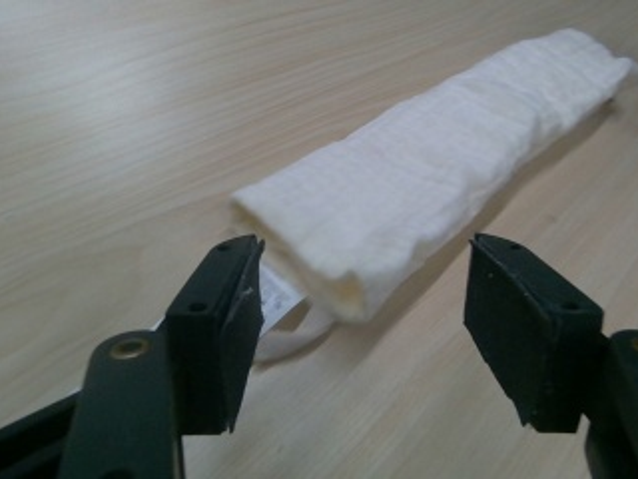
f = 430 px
Q: Compute the depth of point x=491, y=314 in camera coordinates. Answer in m.
A: roughly 0.087 m
Q: What distance separates point x=66, y=32 from the camera, in m?
A: roughly 0.246 m
Q: Depth ordering question: point x=16, y=146 in front of point x=363, y=400 relative to the camera? True or false?
A: false
Q: At what distance from the camera does point x=407, y=352 appear, in m?
A: roughly 0.165 m
Q: Point x=66, y=32 and point x=278, y=244: distance, in m?
A: roughly 0.190 m
